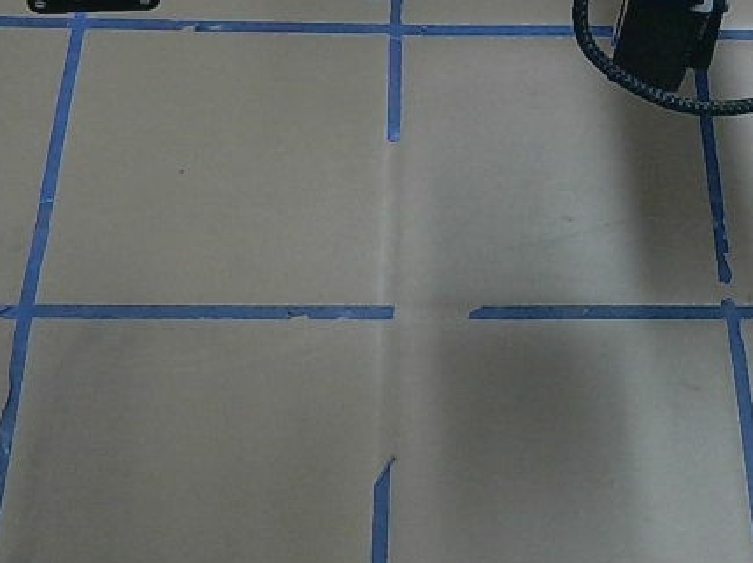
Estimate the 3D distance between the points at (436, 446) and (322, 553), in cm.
9.8
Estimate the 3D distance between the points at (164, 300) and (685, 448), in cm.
37.0
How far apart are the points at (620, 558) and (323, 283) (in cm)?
27.3
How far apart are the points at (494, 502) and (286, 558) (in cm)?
13.6
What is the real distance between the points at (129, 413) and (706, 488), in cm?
38.4
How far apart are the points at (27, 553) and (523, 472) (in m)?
0.316
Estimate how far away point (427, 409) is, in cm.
82.3
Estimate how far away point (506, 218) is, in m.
0.896
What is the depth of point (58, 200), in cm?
88.8
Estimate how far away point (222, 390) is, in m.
0.823
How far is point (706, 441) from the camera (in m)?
0.816
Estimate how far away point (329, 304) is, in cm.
85.7
